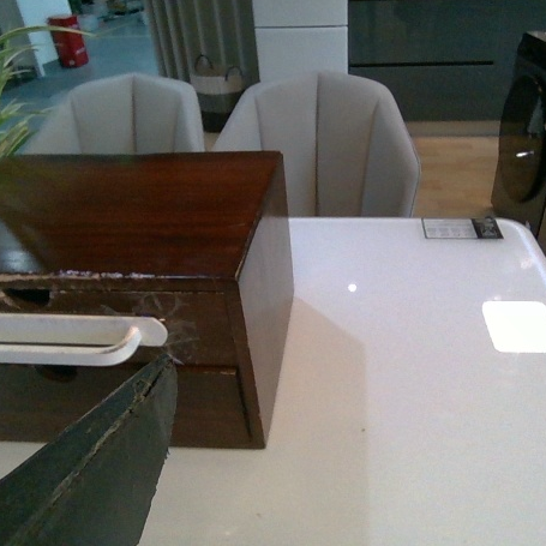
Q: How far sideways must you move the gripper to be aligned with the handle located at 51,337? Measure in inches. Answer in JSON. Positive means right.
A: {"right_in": -9.0}
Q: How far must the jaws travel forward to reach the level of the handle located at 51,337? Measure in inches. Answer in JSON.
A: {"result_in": 8.5}
